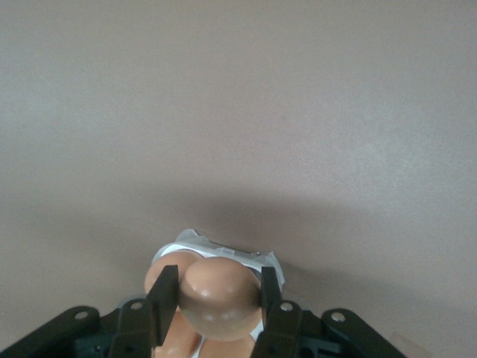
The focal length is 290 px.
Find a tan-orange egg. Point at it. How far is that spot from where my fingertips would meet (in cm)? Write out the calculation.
Where the fingertips would meet: pixel (221, 285), depth ≈ 16.4 cm
Tan-orange egg: pixel (219, 290), depth ≈ 14.1 cm
Forward = object depth − fingertip depth = 14.1 − 16.4 = -2.3 cm
Right of the fingertips ≈ 0.1 cm
Down from the fingertips ≈ -0.6 cm
Distance = √(forward² + right² + down²) = √((-2.3)² + 0.1² + (-0.6)²) = 2.4 cm
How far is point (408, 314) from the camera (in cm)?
21.1
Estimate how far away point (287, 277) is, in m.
0.233
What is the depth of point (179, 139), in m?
0.259
